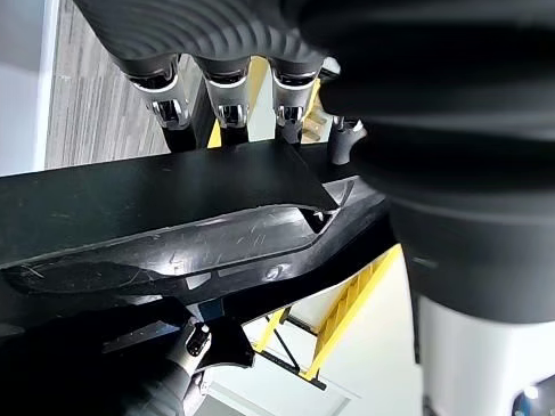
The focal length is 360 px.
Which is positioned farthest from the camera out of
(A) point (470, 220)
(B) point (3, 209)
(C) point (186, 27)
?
(B) point (3, 209)

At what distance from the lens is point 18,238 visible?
0.336 ft

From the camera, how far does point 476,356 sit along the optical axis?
6.7 centimetres

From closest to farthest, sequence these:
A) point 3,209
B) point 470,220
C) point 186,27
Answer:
point 470,220 → point 186,27 → point 3,209

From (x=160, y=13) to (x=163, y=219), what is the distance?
0.06 meters

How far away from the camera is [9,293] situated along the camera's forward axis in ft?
0.49

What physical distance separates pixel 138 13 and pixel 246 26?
23mm

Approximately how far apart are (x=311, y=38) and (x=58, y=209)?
0.312 ft

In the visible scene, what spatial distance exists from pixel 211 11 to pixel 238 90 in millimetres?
71

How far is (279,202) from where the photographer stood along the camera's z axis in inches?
5.28

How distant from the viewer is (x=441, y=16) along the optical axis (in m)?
0.05

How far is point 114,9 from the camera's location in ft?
0.25

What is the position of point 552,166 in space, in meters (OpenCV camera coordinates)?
(0.036, -0.005, 0.050)

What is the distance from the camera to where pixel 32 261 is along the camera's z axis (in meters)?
0.10

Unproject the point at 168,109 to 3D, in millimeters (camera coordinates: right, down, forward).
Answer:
(-43, -38, 140)

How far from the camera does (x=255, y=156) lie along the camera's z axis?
149 millimetres

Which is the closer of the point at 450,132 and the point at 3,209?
the point at 450,132

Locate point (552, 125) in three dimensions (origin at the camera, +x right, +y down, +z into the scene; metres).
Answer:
(0.034, -0.010, 0.048)

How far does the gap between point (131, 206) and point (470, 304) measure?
100 mm

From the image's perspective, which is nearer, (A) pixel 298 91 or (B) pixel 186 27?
(B) pixel 186 27

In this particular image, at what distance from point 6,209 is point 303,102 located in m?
0.11

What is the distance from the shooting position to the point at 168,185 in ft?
0.42

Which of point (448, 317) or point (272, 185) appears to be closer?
point (448, 317)
